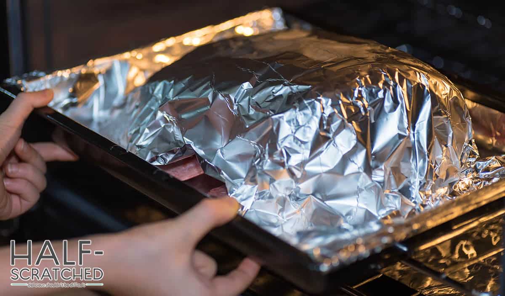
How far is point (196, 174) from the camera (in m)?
1.033
